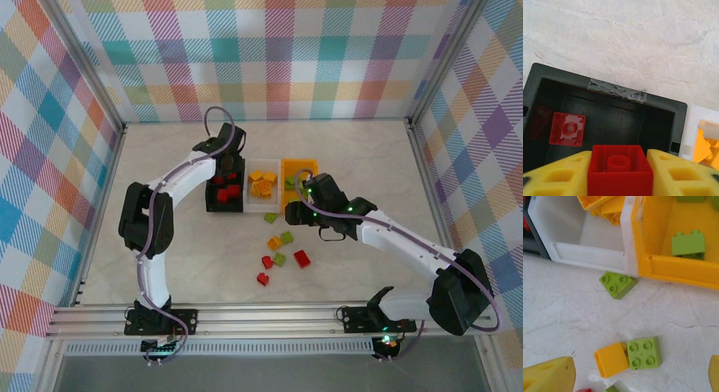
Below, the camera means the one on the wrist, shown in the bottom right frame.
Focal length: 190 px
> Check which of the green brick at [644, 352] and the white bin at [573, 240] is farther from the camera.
white bin
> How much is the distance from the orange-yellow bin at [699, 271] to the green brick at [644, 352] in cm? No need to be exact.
10
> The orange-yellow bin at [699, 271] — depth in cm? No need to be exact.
17
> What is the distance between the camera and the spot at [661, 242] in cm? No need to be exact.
21
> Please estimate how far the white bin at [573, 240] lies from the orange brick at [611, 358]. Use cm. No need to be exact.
16
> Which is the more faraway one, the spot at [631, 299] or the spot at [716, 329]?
spot at [631, 299]
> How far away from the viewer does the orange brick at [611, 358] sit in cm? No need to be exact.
21
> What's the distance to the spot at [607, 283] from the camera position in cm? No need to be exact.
23
